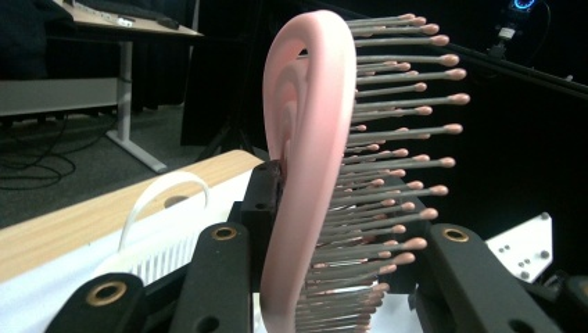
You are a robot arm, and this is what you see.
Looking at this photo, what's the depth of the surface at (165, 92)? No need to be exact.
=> Roughly 7 feet.
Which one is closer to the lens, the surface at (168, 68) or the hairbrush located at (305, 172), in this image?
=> The hairbrush located at (305, 172).
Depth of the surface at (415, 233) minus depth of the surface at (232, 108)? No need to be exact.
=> Roughly -5 feet.
